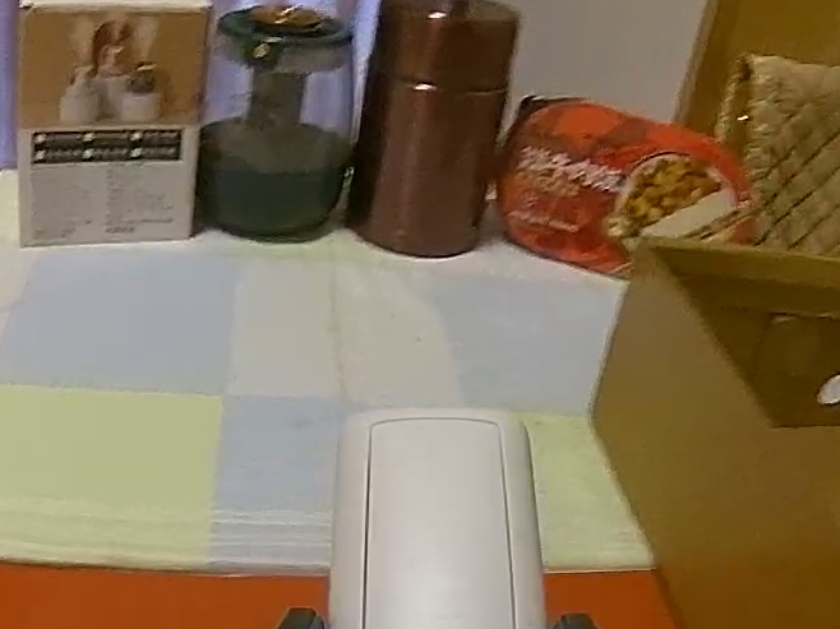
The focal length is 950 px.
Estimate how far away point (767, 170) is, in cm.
81.8
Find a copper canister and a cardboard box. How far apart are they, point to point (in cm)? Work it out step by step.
Copper canister: at (435, 105), depth: about 68.6 cm
Cardboard box: at (747, 462), depth: about 40.4 cm
Difference across the image: about 28.5 cm
Depth difference = 68.6 - 40.4 = 28.2 cm
Total distance = sqrt(difference across the image^2 + depth difference^2) = sqrt(28.5^2 + 28.2^2) = 40.1 cm
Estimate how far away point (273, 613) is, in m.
0.43
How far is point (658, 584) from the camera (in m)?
0.49
